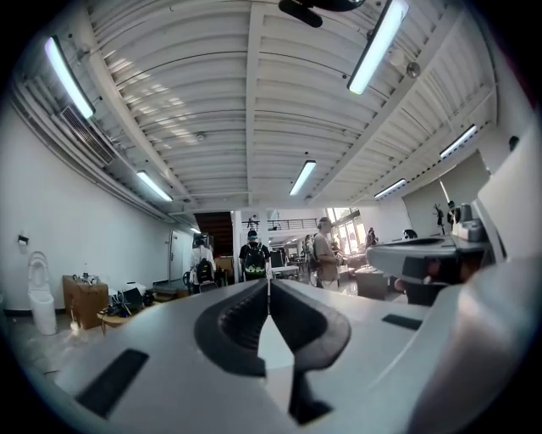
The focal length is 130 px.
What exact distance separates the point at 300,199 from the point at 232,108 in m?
3.198

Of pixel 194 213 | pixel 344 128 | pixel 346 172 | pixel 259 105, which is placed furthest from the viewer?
pixel 194 213

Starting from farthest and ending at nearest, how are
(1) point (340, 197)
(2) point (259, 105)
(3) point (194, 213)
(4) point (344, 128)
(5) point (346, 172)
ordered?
(1) point (340, 197) > (3) point (194, 213) > (5) point (346, 172) > (4) point (344, 128) > (2) point (259, 105)

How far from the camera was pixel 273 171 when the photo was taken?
8.367 feet

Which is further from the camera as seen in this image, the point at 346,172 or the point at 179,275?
the point at 179,275

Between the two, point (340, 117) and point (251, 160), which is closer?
point (340, 117)

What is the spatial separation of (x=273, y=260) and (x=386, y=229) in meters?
4.564

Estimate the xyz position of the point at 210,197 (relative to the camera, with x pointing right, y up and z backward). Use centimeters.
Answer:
(-165.6, 51.3, -333.3)

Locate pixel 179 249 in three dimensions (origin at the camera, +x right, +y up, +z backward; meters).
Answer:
(-3.645, -1.350, -4.447)

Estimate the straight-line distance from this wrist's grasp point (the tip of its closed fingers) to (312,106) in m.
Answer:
1.939

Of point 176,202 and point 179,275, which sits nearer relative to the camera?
point 176,202

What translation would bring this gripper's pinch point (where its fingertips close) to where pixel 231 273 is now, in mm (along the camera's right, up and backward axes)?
(-1017, -1446, -2997)

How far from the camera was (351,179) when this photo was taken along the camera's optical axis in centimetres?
298.1

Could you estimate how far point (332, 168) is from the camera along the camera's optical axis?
8.383 feet

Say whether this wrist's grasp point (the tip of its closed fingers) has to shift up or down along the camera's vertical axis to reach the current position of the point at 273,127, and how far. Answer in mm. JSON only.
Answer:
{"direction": "up", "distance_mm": 1300}

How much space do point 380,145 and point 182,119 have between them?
3.325m

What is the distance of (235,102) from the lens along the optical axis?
3.819 feet

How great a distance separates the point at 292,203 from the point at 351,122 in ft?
8.958

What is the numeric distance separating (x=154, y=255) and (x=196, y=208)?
2022 millimetres

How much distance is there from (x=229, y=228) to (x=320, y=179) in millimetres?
3276

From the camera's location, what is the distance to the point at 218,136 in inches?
63.11

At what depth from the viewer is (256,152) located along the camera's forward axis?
1.998m

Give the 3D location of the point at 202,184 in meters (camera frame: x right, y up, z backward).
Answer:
(-1.528, 0.729, -2.658)

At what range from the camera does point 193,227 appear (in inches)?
179.92

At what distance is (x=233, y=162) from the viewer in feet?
7.108

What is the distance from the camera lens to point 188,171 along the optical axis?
7.158ft

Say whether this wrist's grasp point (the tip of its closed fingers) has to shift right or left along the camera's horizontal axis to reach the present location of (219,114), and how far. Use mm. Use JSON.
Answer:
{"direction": "left", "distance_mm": 633}
